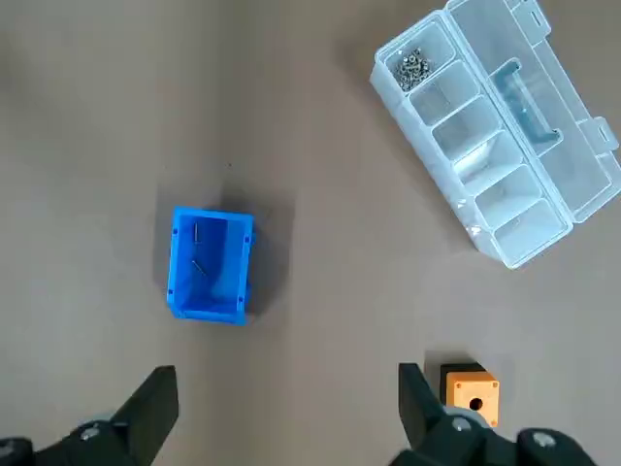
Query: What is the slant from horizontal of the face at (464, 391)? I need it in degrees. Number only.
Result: 1
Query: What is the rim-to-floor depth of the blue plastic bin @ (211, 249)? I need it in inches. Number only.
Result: 3.0
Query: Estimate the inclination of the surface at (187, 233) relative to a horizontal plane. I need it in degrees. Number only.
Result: 84
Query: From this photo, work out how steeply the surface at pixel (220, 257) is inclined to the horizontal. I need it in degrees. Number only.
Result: 0
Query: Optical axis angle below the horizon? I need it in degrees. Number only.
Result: 84
